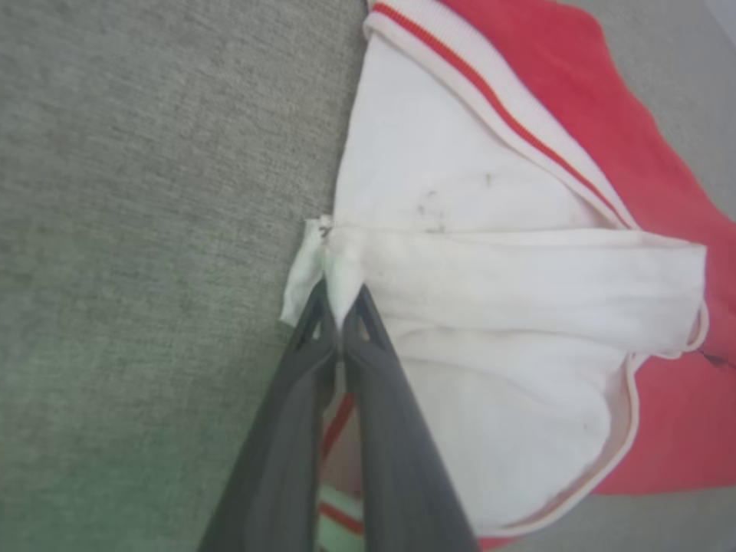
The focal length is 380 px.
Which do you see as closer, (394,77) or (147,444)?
(147,444)

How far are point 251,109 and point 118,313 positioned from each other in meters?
0.06

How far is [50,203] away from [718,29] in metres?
0.43

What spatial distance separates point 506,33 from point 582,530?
21.1 centimetres

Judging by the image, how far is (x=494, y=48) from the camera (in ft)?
0.42

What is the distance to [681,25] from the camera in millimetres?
229

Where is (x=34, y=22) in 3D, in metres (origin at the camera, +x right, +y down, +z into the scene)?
(-0.073, -0.056, 0.075)

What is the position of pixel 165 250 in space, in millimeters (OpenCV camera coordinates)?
(-48, -6, 87)

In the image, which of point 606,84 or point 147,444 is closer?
point 147,444

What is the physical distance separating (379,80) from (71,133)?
8.3cm

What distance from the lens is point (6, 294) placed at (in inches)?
2.89

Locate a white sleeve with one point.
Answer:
[484,277]

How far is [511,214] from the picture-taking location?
0.13 m

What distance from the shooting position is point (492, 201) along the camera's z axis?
126 mm

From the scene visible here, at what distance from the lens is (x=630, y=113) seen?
6.48 inches

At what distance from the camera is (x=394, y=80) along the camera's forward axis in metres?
0.12

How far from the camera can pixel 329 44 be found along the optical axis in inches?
4.21

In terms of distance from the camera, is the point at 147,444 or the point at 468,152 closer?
the point at 147,444
